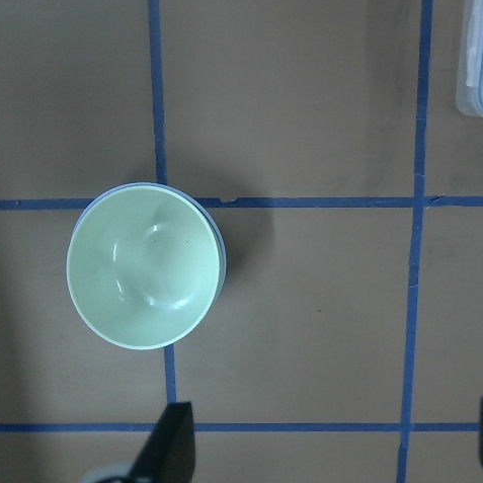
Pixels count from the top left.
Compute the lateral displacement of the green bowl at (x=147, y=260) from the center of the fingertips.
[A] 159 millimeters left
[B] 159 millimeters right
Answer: [A] 159 millimeters left
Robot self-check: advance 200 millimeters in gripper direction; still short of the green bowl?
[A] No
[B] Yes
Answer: [B] Yes
